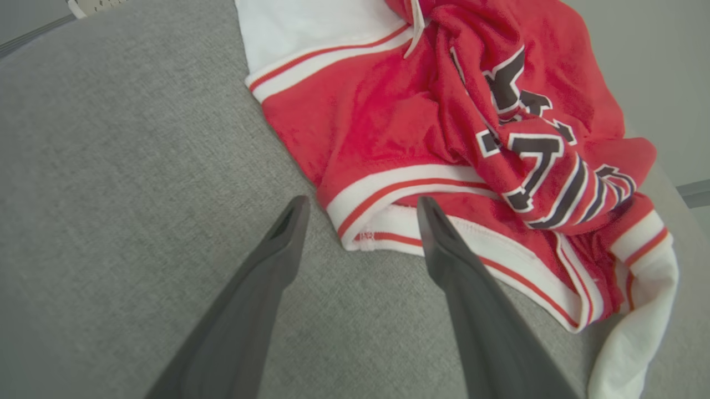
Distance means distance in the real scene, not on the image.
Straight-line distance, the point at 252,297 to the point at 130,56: 5 inches.
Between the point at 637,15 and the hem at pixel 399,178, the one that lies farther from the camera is the point at 637,15.
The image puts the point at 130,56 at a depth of 5 inches.
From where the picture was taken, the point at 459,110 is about 5 inches away.
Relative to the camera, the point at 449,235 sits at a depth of 3 inches.
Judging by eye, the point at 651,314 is 5 inches from the camera.
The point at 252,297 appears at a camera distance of 3 inches.
